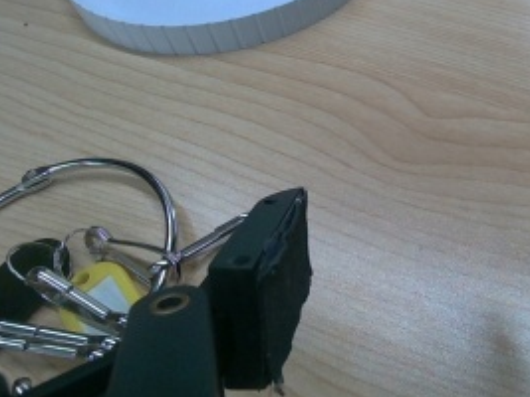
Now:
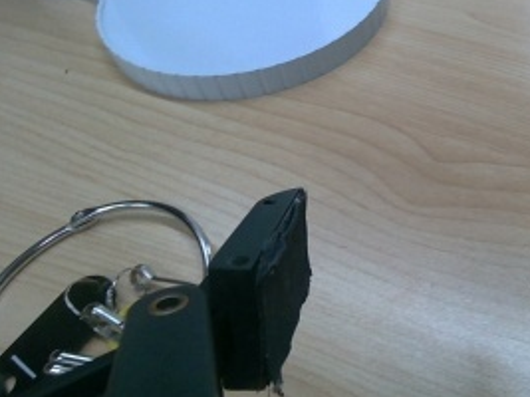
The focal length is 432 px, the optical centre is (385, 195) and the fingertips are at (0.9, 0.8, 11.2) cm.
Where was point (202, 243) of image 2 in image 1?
[167, 205]
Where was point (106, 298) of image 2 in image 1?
[53, 262]
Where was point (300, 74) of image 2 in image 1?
[279, 26]
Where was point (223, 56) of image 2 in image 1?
[194, 6]
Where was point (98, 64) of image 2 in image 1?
[60, 17]
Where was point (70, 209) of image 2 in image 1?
[23, 168]
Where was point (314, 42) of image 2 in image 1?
out of view
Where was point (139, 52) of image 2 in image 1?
[104, 2]
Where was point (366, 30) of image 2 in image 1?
out of view
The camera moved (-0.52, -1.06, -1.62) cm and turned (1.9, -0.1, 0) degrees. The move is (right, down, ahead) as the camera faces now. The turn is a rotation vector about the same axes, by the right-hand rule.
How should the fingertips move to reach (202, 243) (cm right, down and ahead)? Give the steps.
In image 1: (167, 205)
Lens distortion: small
With the camera's turn undone = (167, 205) rotated by (-1.9, 0.1, 0) degrees = (168, 219)
Parallax in x = 168 − 202 = -34 px
Pixels from centre = 168 − 385 = -217 px
Depth = (focal length × move right − pixels from centre × move ahead) / parallax = (432 × (-0.52) − (-217) × (-1.62)) / (-34) = (-224.64 − 351.54) / (-34) = -576.18 / (-34) = 16.9 cm
Right of the camera = (x − centre x) × depth / focal length = (202 − 385) × 16.9 / 432 = -7.2 cm
Down from the camera = (y − centre y) × depth / focal length = (243 − 195) × 16.9 / 432 = 1.9 cm
Offset = (right, down, depth) − fingertips = (-7.2, 1.9, 16.9) − (0.9, 0.8, 11.2) = (-8.1, 1.1, 5.7) cm
If I closed now, would that point be between the fingertips? no
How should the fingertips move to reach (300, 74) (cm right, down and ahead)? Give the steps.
In image 1: (279, 26)
Lens distortion: small
With the camera's turn undone = (279, 26) rotated by (-1.9, 0.1, 0) degrees = (281, 42)
Parallax in y = 42 − 74 = -32 px
Pixels from centre = 42 − 195 = -153 px
Depth = (focal length × move down − pixels from centre × move ahead) / parallax = (432 × (-1.06) − (-153) × (-1.62)) / (-32) = (-457.92 − 247.86) / (-32) = -705.78 / (-32) = 22.1 cm
Right of the camera = (x − centre x) × depth / focal length = (300 − 385) × 22.1 / 432 = -4.3 cm
Down from the camera = (y − centre y) × depth / focal length = (74 − 195) × 22.1 / 432 = -6.2 cm
Offset = (right, down, depth) − fingertips = (-4.3, -6.2, 22.1) − (0.9, 0.8, 11.2) = (-5.2, -7.0, 10.9) cm
If I closed now, would that point be between the fingertips? no
